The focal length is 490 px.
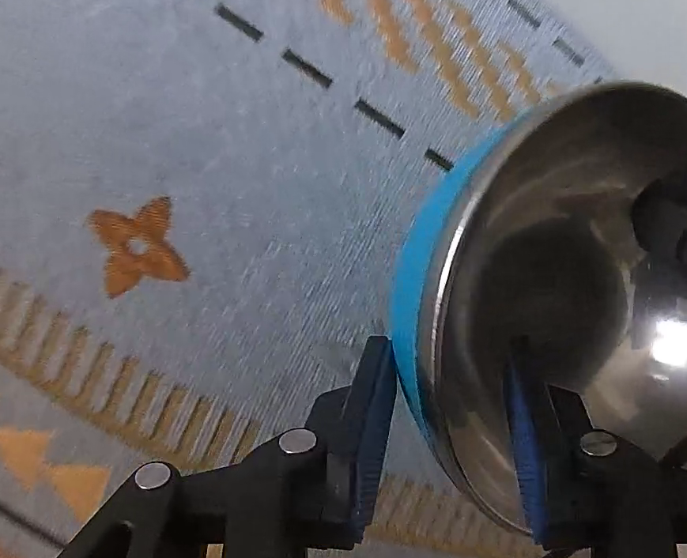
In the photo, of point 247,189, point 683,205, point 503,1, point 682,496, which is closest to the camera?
point 682,496

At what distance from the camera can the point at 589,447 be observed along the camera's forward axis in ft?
0.24

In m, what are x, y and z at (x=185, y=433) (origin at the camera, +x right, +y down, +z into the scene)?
(-0.062, 0.059, 0.174)

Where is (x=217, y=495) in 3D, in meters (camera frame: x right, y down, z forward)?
(-0.024, 0.038, 0.078)

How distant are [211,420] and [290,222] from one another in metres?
0.08

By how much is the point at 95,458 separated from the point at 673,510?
0.18 meters

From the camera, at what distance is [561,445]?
0.08m

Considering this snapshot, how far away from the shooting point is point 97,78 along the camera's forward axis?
0.17m

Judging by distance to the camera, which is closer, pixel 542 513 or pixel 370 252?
pixel 542 513

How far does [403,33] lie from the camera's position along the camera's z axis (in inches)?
8.60

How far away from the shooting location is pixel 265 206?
0.19m

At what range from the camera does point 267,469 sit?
0.253ft

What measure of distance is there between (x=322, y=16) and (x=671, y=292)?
19.1 centimetres

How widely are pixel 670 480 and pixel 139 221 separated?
7.11 inches

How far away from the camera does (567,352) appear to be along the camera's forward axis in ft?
0.51

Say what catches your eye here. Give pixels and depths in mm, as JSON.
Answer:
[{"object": "steel bowl", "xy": [573, 268], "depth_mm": 153}, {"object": "pale blue woven mat", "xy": [137, 54], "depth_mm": 175}]

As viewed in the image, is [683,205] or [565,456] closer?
[565,456]

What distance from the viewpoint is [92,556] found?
0.06 metres
